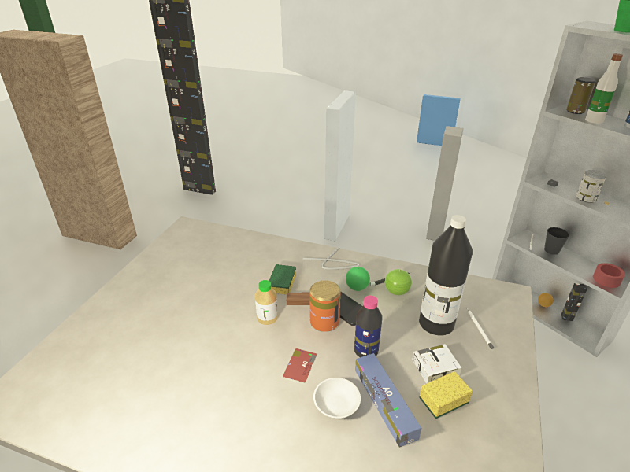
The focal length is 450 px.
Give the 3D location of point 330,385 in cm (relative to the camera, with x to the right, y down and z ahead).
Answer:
(3.3, 32.1, 97.1)

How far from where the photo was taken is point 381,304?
1201 mm

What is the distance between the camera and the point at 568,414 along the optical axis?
171.0 cm

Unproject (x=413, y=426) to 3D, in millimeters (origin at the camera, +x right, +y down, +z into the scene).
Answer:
(188, 364, 864)

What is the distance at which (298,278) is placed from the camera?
128.8 centimetres

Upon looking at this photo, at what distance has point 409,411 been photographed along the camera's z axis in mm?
892

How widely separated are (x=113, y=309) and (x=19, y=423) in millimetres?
336

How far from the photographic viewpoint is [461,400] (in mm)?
931

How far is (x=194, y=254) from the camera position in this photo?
1383 mm

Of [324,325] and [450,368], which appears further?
[324,325]

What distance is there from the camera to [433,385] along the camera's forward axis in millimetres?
941

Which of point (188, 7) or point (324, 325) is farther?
point (188, 7)

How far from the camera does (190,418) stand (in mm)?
924

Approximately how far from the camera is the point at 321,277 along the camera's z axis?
1.29 meters

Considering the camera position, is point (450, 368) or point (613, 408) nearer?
point (450, 368)

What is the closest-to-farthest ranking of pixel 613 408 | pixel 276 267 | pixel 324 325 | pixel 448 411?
1. pixel 448 411
2. pixel 324 325
3. pixel 276 267
4. pixel 613 408

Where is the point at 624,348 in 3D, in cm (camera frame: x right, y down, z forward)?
(134.9, 49.2, 197.4)

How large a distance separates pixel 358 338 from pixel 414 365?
14.3cm

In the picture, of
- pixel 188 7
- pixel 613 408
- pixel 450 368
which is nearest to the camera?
pixel 450 368

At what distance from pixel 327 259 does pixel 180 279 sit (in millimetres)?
426

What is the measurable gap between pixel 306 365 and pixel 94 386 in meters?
0.46

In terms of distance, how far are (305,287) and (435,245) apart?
406mm

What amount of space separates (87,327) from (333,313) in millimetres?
614
